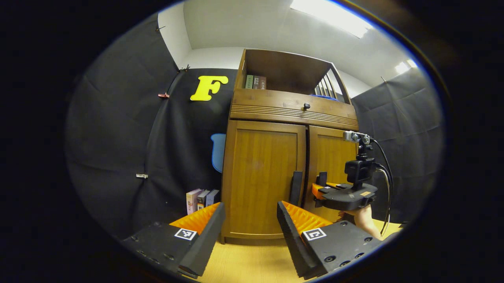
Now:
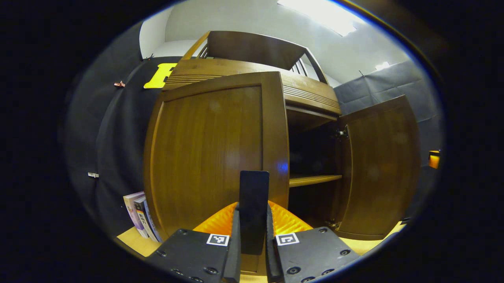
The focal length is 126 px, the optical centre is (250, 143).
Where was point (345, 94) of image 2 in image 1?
[370, 101]
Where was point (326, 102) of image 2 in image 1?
[346, 122]
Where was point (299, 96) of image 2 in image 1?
[326, 120]
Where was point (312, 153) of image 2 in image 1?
hidden
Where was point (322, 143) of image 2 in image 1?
hidden
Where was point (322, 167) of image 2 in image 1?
hidden
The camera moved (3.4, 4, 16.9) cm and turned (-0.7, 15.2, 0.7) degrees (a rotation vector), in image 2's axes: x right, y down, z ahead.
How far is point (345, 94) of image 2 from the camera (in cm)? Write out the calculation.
Match in image 1: (370, 101)
Lens distortion: too large to triangulate
Estimated depth: about 97.0 cm
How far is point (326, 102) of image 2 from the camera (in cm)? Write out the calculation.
Match in image 1: (346, 122)
Lens distortion: too large to triangulate
Estimated depth: about 34.0 cm
